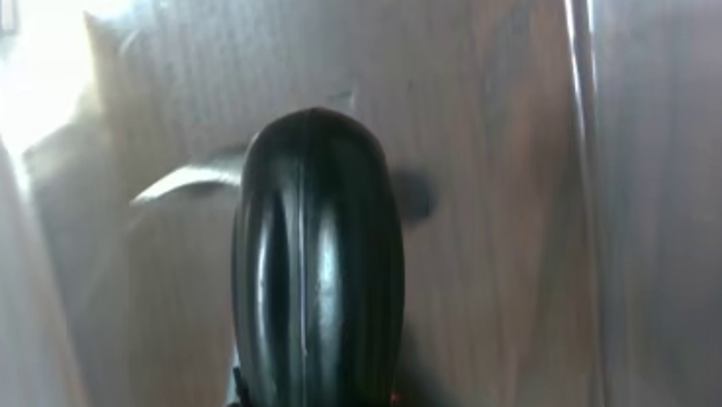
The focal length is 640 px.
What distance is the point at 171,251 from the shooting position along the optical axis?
18.4 cm

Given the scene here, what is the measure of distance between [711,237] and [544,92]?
0.06 metres

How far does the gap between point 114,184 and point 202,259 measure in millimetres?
34

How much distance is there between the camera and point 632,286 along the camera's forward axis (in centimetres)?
17.6

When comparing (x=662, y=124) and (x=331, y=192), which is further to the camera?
(x=662, y=124)

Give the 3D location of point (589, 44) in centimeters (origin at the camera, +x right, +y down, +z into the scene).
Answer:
(5.6, -3.9, 16.3)

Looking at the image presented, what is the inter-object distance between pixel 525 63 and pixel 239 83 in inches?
2.93

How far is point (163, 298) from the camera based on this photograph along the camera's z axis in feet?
0.62

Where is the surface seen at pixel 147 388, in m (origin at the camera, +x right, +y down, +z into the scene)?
(-0.068, 0.059, 0.195)

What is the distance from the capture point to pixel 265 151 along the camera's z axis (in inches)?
3.25

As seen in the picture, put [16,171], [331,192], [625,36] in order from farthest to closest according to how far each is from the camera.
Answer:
[16,171], [625,36], [331,192]

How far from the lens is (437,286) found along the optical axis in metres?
0.18

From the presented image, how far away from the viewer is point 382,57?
6.56 inches

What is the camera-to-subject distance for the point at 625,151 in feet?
0.55

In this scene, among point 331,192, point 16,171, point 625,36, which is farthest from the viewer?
point 16,171

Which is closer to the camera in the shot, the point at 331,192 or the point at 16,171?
the point at 331,192

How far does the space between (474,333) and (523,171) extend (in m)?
0.05

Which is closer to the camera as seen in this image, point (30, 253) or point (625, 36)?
point (625, 36)

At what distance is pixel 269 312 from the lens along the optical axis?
80 mm

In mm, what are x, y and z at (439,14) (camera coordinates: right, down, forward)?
(19, -48, 163)

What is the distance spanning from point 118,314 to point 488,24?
135 millimetres

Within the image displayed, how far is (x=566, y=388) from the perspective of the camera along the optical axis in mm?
184

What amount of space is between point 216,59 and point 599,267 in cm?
11.7
